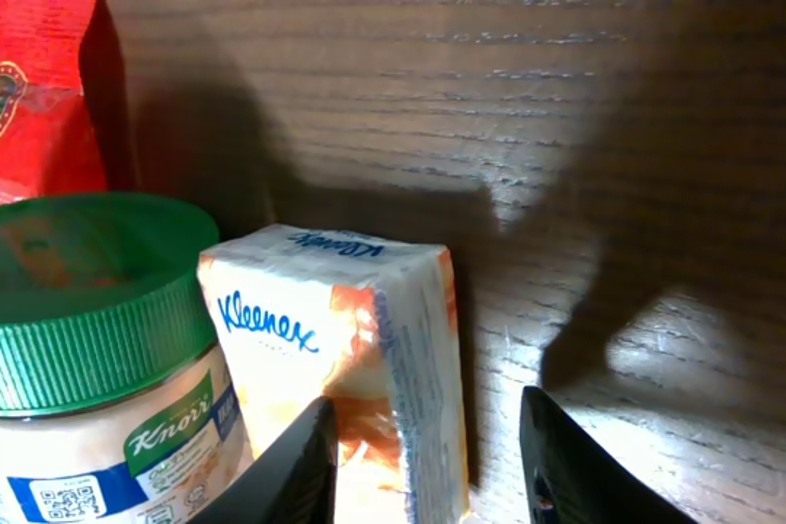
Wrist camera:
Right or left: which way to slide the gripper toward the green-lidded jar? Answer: Left
